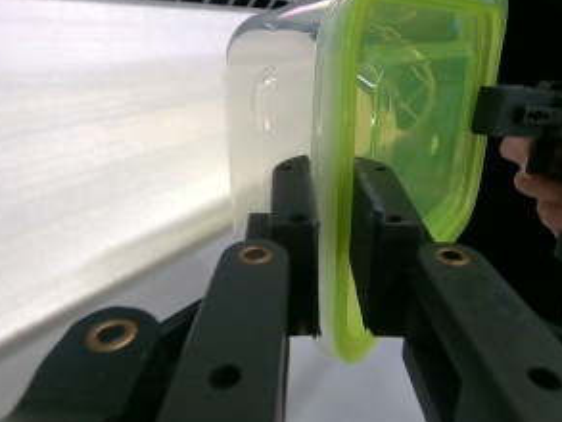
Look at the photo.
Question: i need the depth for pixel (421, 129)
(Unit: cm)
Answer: Pixel (421, 129) sits about 19.5 cm away.

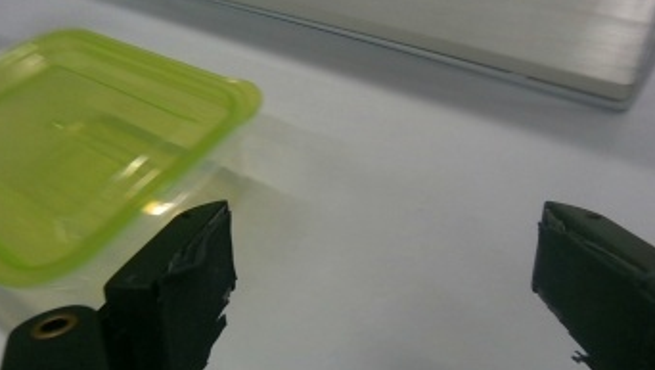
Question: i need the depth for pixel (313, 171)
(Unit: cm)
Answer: Pixel (313, 171) sits about 21.2 cm away.

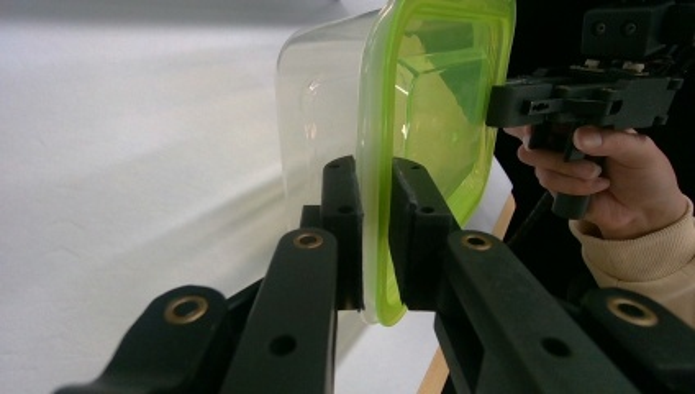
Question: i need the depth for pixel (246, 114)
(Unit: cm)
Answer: Pixel (246, 114) sits about 21.6 cm away.

